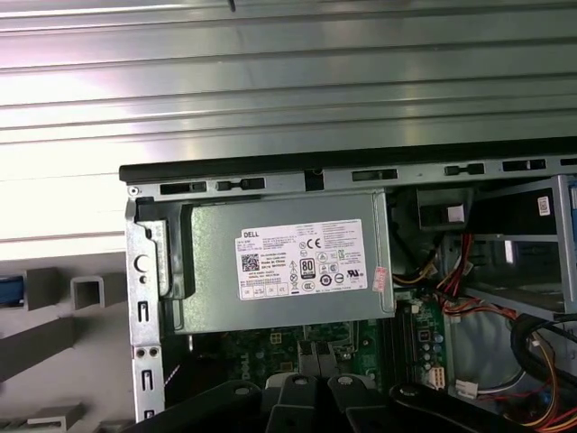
<question>distance from camera to pixel (527,192), in inches?</question>
<answer>9.8 in</answer>
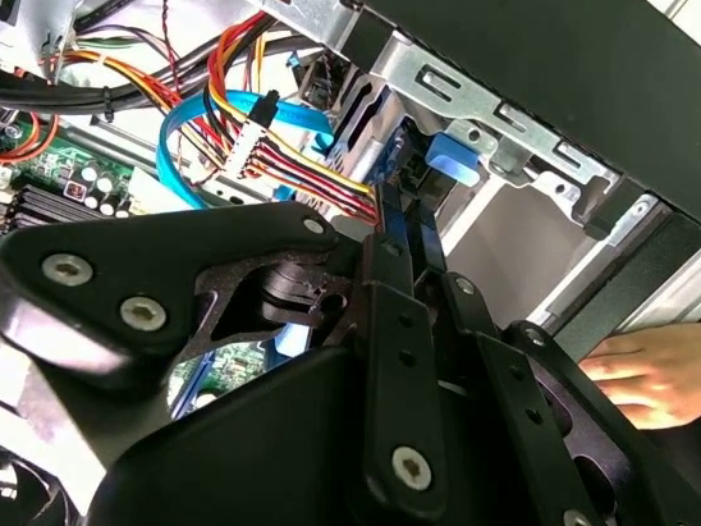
<question>distance from camera to pixel (47,12), in inches?</question>
<answer>8.3 in</answer>
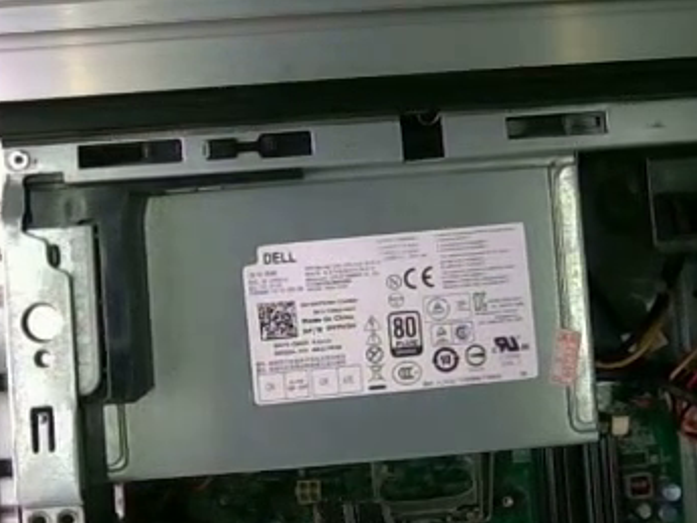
<question>distance from camera to pixel (374,247), in inches?</question>
<answer>8.6 in</answer>
